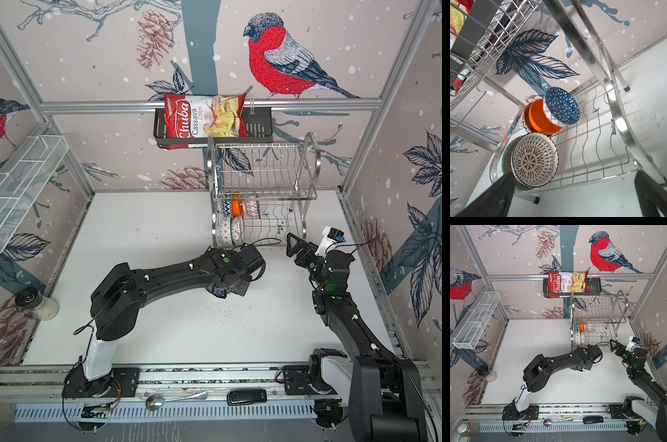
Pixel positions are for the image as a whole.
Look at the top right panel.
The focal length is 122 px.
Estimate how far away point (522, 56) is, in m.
0.498
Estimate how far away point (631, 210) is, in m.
0.199
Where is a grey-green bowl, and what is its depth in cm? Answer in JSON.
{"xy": [506, 156], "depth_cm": 26.6}
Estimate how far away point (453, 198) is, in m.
0.628
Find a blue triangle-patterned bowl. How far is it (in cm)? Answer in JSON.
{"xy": [561, 107], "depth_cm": 38.8}
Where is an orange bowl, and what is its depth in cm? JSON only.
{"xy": [540, 120], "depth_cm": 36.9}
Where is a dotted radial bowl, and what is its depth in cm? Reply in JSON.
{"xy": [533, 159], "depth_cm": 31.7}
